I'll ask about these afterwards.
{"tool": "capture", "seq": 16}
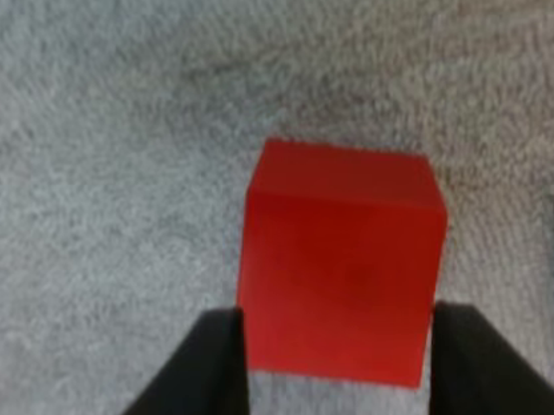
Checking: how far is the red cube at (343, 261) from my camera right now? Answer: It's about 162 millimetres away.
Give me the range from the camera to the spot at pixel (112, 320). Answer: Around 214 millimetres.
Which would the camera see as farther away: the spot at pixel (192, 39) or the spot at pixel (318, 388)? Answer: The spot at pixel (318, 388).
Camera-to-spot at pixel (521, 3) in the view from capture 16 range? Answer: Somewhere near 184 millimetres.
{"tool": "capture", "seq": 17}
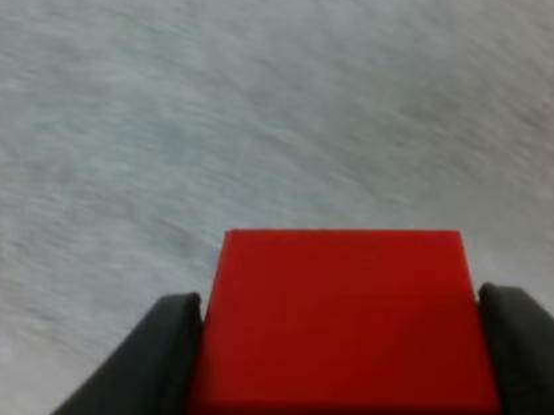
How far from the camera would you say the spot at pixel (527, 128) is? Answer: Somewhere near 309 millimetres.
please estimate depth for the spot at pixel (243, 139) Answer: I'd say 323 millimetres.
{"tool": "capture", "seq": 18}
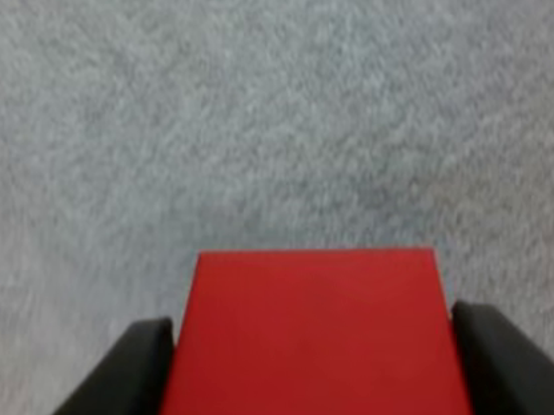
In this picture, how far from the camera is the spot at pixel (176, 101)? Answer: Maybe 263 millimetres.
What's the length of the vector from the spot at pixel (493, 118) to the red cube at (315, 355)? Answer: That's roughly 155 millimetres.
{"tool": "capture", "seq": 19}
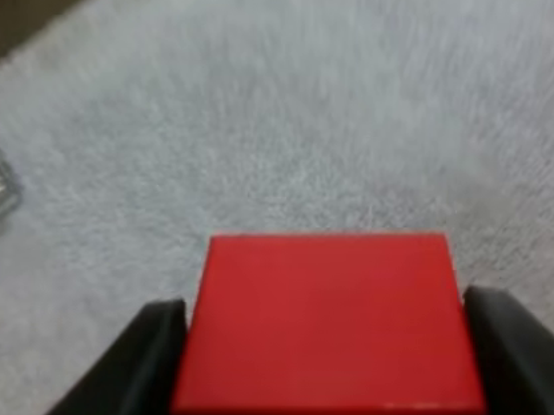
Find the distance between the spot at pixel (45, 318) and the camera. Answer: 370 millimetres or so.
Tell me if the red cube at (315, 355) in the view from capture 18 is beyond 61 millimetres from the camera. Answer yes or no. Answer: yes
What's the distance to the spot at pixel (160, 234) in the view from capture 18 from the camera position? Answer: Maybe 256 millimetres.
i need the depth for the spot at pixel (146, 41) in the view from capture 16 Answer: Looks like 190 millimetres.
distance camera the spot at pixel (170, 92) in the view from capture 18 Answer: It's roughly 264 millimetres from the lens.
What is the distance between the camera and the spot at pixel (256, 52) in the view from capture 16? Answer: It's about 190 millimetres away.
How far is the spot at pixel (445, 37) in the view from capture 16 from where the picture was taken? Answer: I'd estimate 187 millimetres.
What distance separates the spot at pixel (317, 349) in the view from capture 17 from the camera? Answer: Maybe 111 millimetres.
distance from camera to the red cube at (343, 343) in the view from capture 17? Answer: Roughly 112 millimetres from the viewpoint.
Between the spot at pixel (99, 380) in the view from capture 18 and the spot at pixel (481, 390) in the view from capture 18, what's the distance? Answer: My estimate is 47 millimetres.
